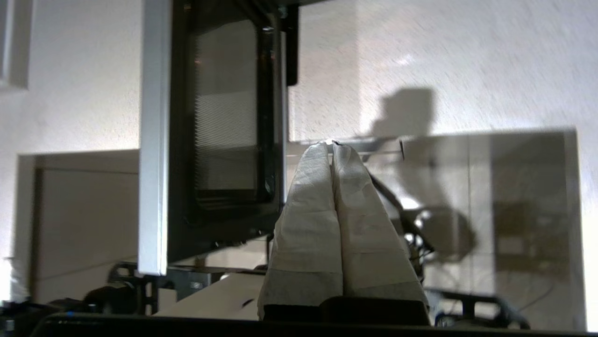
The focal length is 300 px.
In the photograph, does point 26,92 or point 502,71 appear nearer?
point 502,71

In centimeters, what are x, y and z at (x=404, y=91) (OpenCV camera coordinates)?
(16.3, -12.3, 46.7)

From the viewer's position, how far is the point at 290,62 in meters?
0.528

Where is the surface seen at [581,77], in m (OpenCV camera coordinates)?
(0.376, -0.123, 0.396)

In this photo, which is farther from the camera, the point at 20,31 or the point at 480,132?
the point at 20,31

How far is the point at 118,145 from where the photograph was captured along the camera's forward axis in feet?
2.131

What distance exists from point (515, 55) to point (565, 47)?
57 millimetres

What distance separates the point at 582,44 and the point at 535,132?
0.403 feet

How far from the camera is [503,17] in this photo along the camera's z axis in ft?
1.402

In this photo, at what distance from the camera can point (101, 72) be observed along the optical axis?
67.7 cm

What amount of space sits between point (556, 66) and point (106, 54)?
842 millimetres

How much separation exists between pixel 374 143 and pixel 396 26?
7.38 inches

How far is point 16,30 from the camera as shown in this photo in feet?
2.560

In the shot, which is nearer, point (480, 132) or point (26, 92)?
point (480, 132)

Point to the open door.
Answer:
(219, 141)

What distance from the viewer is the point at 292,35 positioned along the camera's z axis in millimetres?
527

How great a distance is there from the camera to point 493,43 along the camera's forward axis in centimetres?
43.0

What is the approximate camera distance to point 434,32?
0.456m
